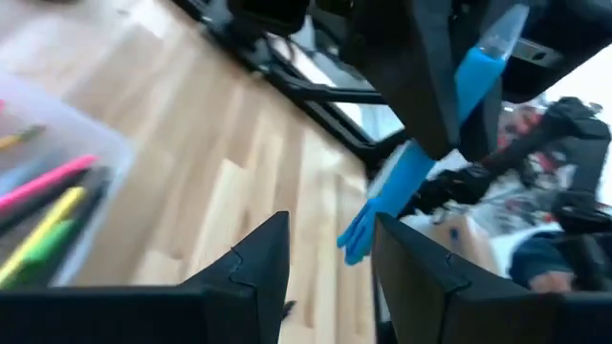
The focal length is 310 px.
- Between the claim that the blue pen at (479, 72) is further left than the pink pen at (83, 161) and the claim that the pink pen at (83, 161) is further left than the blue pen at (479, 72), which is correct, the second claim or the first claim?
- The second claim
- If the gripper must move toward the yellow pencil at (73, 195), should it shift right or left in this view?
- Left
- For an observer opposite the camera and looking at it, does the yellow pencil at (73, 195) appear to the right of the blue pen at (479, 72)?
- Yes
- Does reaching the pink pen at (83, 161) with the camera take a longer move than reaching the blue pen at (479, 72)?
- Yes
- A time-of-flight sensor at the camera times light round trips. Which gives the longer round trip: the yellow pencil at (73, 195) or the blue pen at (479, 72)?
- The yellow pencil
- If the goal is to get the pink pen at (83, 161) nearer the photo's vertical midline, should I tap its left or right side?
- Left
